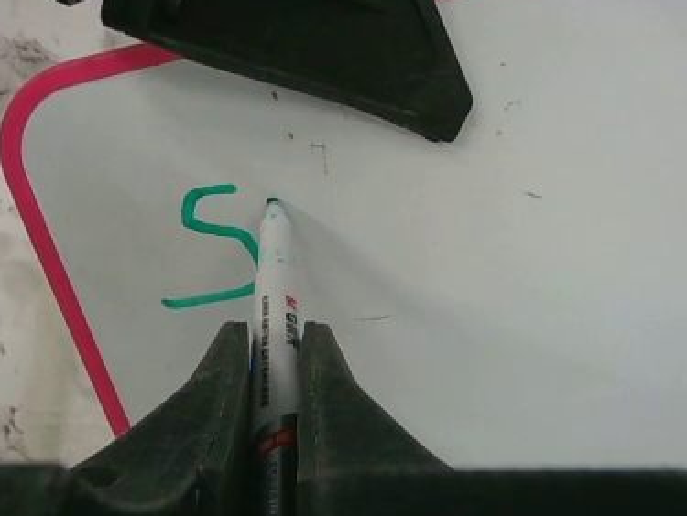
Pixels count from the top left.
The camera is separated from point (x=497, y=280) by 8 inches.
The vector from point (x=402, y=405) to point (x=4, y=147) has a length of 5 inches.
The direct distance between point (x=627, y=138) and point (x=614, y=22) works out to 1 inch.
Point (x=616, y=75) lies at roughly 7 inches from the camera.
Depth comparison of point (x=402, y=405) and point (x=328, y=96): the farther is point (x=402, y=405).
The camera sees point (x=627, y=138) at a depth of 7 inches.
